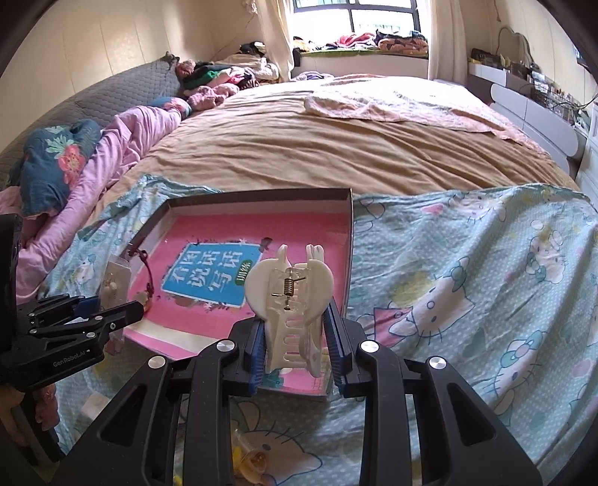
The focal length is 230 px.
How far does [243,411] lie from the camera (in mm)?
148

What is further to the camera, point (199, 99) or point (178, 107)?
point (199, 99)

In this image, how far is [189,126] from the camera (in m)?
0.919

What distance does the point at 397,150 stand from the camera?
0.379m

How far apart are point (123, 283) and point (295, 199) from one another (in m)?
0.222

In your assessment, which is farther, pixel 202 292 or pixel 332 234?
pixel 332 234

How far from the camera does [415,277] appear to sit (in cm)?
19.7

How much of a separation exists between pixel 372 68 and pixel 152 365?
2789mm

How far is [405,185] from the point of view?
305 mm

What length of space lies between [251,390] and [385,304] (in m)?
0.158

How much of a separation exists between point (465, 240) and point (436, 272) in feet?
0.207

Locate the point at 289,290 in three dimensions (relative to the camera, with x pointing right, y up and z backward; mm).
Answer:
(-3, -20, -101)

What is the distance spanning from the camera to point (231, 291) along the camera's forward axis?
0.758 ft

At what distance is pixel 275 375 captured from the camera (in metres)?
0.165

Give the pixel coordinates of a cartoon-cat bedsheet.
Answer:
(467, 299)

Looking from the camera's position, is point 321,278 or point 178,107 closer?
point 321,278

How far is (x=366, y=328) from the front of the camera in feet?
0.595

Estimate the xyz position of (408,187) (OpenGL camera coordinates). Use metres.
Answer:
(0.164, 0.087, -0.302)
